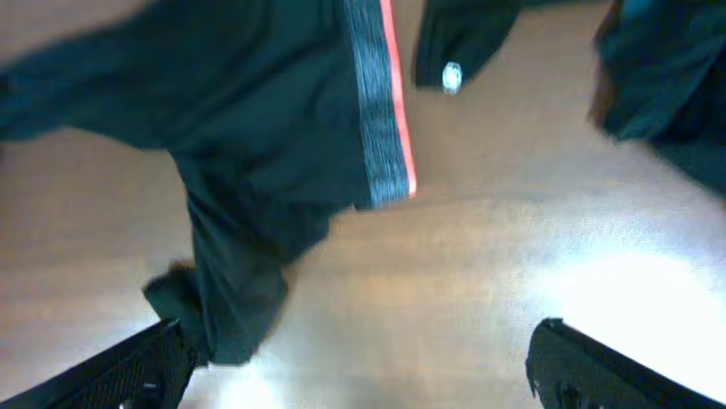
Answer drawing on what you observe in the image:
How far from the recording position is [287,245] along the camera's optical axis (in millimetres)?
421

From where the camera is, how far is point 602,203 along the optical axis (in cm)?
33.8

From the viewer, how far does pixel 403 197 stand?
0.382m

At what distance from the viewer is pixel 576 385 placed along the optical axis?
7.8cm

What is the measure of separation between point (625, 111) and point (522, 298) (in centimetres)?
19.2

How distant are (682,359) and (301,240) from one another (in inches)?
15.38

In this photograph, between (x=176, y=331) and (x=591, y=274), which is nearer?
(x=176, y=331)

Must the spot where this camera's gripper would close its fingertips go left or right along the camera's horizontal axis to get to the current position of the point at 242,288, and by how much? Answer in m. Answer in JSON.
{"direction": "left", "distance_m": 0.129}

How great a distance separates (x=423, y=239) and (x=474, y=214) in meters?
0.057

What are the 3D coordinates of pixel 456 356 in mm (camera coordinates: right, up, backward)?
(105, -165, -397)

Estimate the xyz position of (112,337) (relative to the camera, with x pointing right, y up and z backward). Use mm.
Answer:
(-351, -190, -518)

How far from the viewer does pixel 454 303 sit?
1.273 ft

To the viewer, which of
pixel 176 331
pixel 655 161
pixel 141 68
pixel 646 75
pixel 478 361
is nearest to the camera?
pixel 176 331

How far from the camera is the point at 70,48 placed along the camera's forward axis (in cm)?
45.1

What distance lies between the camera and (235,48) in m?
0.396

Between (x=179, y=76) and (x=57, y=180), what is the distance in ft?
0.813

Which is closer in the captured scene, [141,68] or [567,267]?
[567,267]

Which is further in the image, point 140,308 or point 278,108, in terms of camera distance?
point 140,308

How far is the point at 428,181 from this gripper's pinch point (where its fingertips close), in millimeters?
293

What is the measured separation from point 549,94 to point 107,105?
1.634 feet

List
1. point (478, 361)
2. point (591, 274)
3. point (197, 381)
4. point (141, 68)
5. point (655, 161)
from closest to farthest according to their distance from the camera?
point (655, 161)
point (591, 274)
point (478, 361)
point (141, 68)
point (197, 381)

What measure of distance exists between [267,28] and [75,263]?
0.423 m

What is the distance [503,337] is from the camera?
0.381 metres

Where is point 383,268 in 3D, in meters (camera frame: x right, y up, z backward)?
(0.026, -0.070, -0.401)

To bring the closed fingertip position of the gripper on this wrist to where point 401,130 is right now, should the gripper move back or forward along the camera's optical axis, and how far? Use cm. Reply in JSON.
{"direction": "forward", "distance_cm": 27.6}

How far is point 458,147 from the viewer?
1.185ft

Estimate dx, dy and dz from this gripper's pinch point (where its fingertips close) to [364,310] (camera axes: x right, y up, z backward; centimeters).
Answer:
(0.6, -8.5, -32.0)
